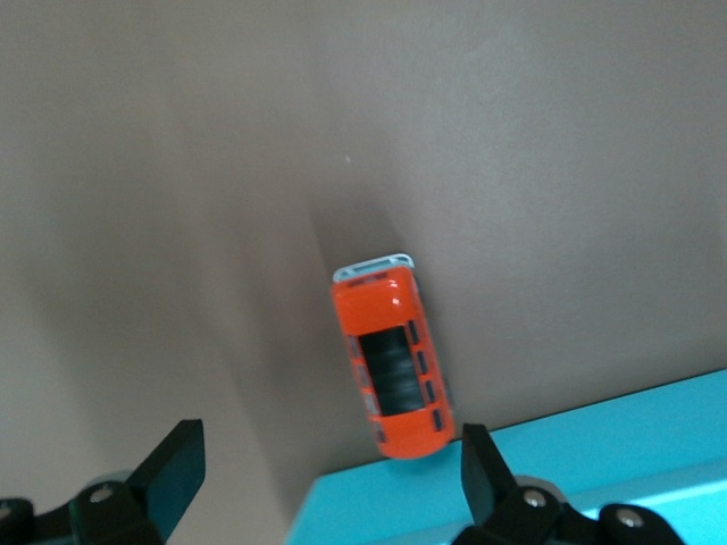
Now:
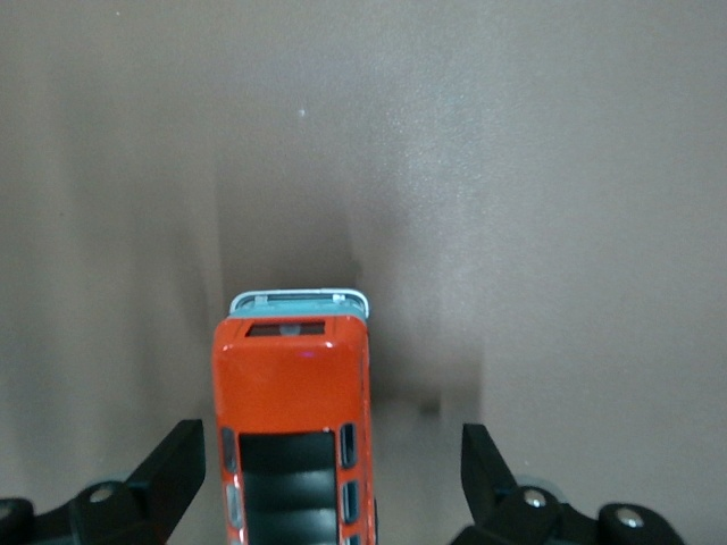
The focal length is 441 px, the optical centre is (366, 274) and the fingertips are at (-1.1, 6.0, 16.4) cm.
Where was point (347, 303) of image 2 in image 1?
[398, 262]
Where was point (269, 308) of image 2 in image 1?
[355, 273]
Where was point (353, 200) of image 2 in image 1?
[389, 202]
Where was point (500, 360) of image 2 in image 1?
[510, 274]
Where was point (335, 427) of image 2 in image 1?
[403, 323]
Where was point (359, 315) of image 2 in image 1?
[406, 265]
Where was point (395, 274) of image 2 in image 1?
[424, 239]
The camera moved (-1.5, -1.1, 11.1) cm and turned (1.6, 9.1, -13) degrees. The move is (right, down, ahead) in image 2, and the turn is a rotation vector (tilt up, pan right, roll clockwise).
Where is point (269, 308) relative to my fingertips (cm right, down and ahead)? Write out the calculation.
In image 1: (355, 273)
Lens distortion: small
Corrected for the turn = (355, 273) rotated by (-1.6, -9.1, 13) degrees = (284, 275)
Shift in y = 275 − 308 = -33 px
Pixels from centre = 275 − 274 = 1 px
Depth = (focal length × move down − pixels from centre × move ahead) / shift = (441 × (-1.1) − 1 × 11.1) / (-33) = (-485.1 − 11.1) / (-33) = -496.2 / (-33) = 15.0 cm
Right of the camera = (x − centre x) × depth / focal length = (269 − 366) × 15.0 / 441 = -3.3 cm
Down from the camera = (y − centre y) × depth / focal length = (308 − 274) × 15.0 / 441 = 1.2 cm
Offset = (right, down, depth) − fingertips = (-3.3, 1.2, 15.0) − (-1.1, 6.0, 16.4) = (-2.2, -4.8, -1.4) cm
Between the fingers? no
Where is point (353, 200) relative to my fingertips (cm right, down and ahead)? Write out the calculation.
In image 1: (389, 202)
Lens distortion: small
Corrected for the turn = (389, 202) rotated by (-1.6, -9.1, 13) degrees = (334, 213)
Shift in x = 334 − 353 = -19 px
Pixels from centre = 334 − 366 = -32 px
Depth = (focal length × move right − pixels from centre × move ahead) / shift = (441 × (-1.5) − (-32) × 11.1) / (-19) = (-661.5 − (-355.2)) / (-19) = -306.3 / (-19) = 16.1 cm
Right of the camera = (x − centre x) × depth / focal length = (353 − 366) × 16.1 / 441 = -0.5 cm
Down from the camera = (y − centre y) × depth / focal length = (200 − 274) × 16.1 / 441 = -2.7 cm
Offset = (right, down, depth) − fingertips = (-0.5, -2.7, 16.1) − (-1.1, 6.0, 16.4) = (0.6, -8.7, -0.3) cm
Between the fingers? no
